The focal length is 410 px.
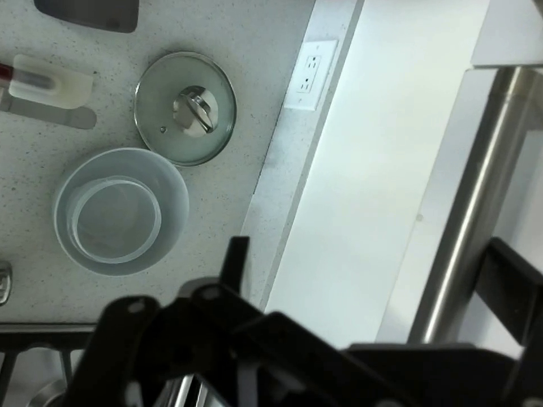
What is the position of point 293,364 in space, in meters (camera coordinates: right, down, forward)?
(0.004, 0.032, 0.081)

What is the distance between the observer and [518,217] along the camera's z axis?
6.43 inches

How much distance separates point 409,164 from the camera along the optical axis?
22.83 inches

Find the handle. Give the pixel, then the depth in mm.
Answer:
(475, 209), 147 mm

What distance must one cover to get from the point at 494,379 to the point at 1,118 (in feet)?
1.895

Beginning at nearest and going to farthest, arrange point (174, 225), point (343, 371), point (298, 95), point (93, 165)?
point (343, 371) → point (93, 165) → point (174, 225) → point (298, 95)

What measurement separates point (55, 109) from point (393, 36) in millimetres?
504

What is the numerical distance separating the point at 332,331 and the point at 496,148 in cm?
51.4

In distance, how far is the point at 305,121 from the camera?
730 millimetres

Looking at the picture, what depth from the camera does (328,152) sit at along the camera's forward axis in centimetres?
70.1

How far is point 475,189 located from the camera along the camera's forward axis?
0.486 ft

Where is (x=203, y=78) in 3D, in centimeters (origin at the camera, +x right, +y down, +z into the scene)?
(-10.5, -19.5, 65.3)

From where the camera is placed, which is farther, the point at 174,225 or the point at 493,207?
the point at 174,225

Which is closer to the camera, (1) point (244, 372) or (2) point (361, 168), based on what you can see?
(1) point (244, 372)

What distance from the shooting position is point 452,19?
0.582 meters

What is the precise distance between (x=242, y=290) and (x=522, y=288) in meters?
0.087

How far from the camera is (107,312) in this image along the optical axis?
0.106 metres

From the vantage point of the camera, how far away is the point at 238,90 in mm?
710

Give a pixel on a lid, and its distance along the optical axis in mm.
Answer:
[185,108], 637 mm
